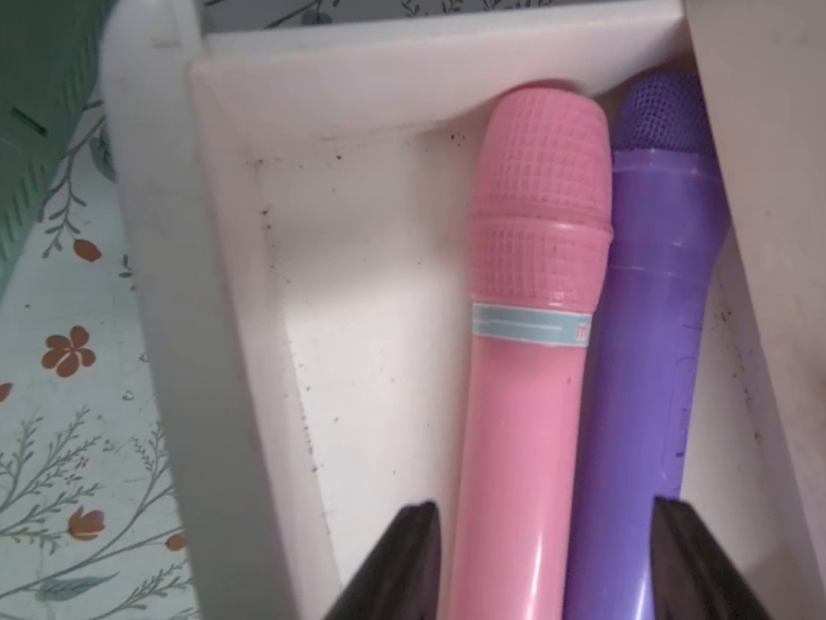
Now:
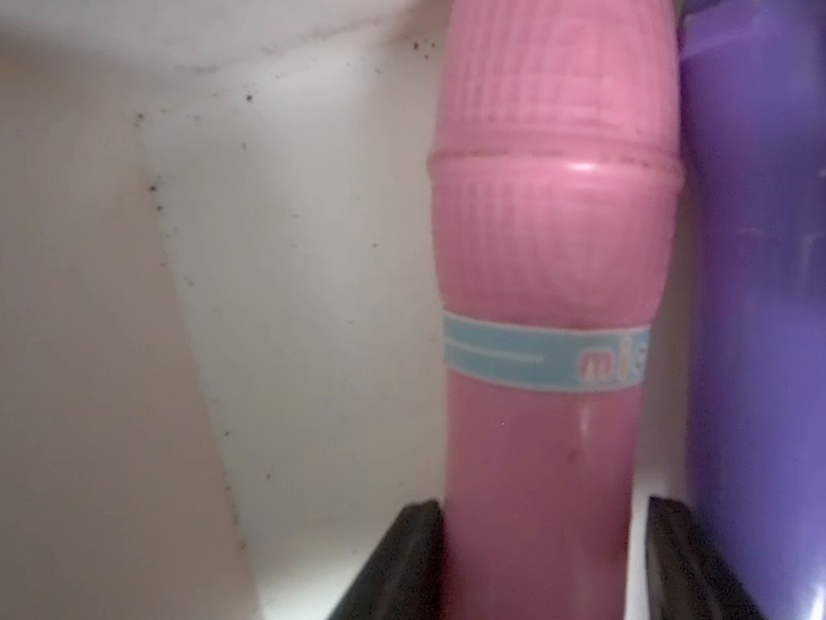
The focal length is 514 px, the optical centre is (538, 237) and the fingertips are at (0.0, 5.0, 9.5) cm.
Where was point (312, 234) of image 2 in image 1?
[377, 251]
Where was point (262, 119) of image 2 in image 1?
[347, 172]
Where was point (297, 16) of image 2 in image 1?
[398, 118]
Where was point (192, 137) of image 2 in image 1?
[297, 179]
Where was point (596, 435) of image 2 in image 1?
[565, 369]
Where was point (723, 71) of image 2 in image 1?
[631, 183]
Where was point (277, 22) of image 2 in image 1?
[386, 120]
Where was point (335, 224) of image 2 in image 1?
[392, 245]
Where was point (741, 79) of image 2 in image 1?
[640, 189]
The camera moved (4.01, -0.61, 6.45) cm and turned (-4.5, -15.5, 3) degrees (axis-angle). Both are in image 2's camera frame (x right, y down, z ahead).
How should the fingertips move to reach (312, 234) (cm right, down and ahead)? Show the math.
Same point in image 1: (377, 251)
Lens distortion: small
Corrected for the turn = (377, 251) rotated by (4.5, 15.5, -3) degrees = (521, 215)
Shift in x = 521 - 312 = 209 px
Pixels from centre = 521 - 538 = -17 px
Depth = (focal length * move right - pixels from centre * move ahead) / shift = (514 * 4.01 - (-17) * 6.45) / 209 = (2061.14 - (-109.65)) / 209 = 2170.79 / 209 = 10.4 cm
Right of the camera = (x - centre x) * depth / focal length = (312 - 538) * 10.4 / 514 = -4.6 cm
Down from the camera = (y - centre y) * depth / focal length = (234 - 237) * 10.4 / 514 = -0.1 cm
Offset = (right, down, depth) - fingertips = (-4.6, -0.1, 10.4) - (0.0, 5.0, 9.5) = (-4.6, -5.1, 0.9) cm
Between the fingers? no
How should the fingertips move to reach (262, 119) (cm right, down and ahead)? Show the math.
Same point in image 1: (347, 172)
Lens distortion: small
Corrected for the turn = (347, 172) rotated by (4.5, 15.5, -3) degrees = (489, 142)
Shift in x = 489 - 262 = 227 px
Pixels from centre = 489 - 538 = -49 px
Depth = (focal length * move right - pixels from centre * move ahead) / shift = (514 * 4.01 - (-49) * 6.45) / 227 = (2061.14 - (-316.05)) / 227 = 2377.19 / 227 = 10.5 cm
Right of the camera = (x - centre x) * depth / focal length = (262 - 538) * 10.5 / 514 = -5.6 cm
Down from the camera = (y - centre y) * depth / focal length = (119 - 237) * 10.5 / 514 = -2.4 cm
Offset = (right, down, depth) - fingertips = (-5.6, -2.4, 10.5) - (0.0, 5.0, 9.5) = (-5.6, -7.4, 1.0) cm
Between the fingers? no
